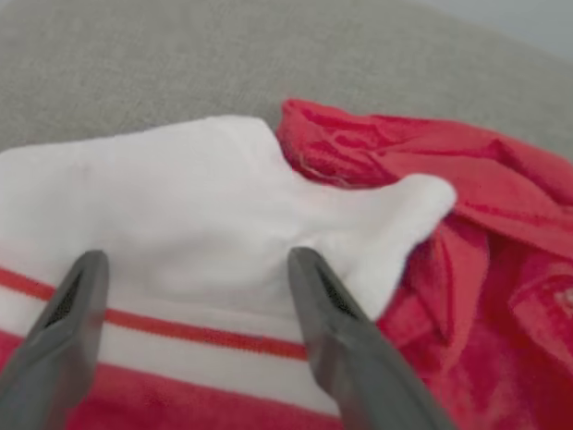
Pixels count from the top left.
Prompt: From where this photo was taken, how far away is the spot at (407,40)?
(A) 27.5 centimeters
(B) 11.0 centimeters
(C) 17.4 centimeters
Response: (A)

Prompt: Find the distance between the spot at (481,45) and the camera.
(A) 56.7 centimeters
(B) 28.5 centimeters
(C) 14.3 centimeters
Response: (B)

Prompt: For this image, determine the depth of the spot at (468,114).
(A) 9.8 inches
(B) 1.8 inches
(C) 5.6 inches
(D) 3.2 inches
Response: (A)

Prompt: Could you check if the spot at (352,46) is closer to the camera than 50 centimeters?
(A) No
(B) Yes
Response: (B)

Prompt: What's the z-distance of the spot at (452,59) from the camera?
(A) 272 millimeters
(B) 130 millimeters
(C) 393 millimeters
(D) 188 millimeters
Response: (A)

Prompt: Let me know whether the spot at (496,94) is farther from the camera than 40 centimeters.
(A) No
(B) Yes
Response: (A)

